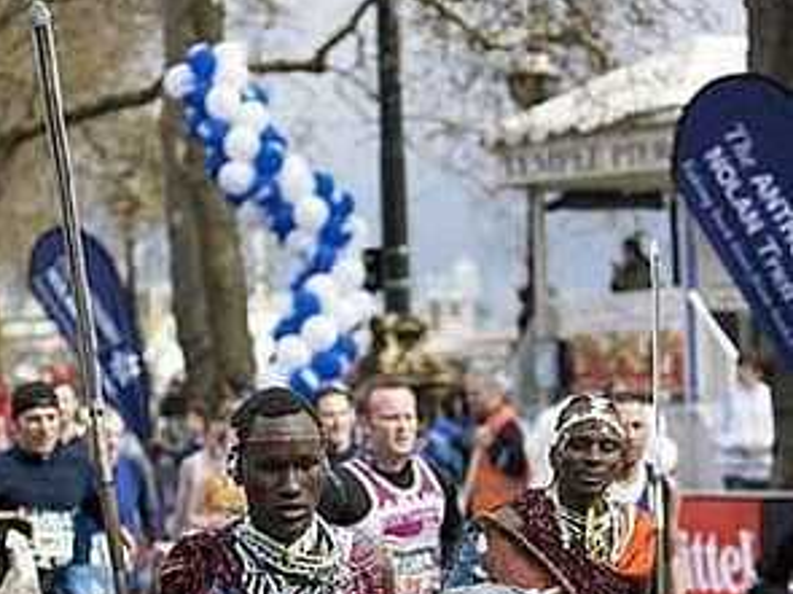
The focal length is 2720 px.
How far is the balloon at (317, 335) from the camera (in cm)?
1776.6
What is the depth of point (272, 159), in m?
18.250
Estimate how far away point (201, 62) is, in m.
18.367
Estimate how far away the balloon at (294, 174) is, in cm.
1846.9
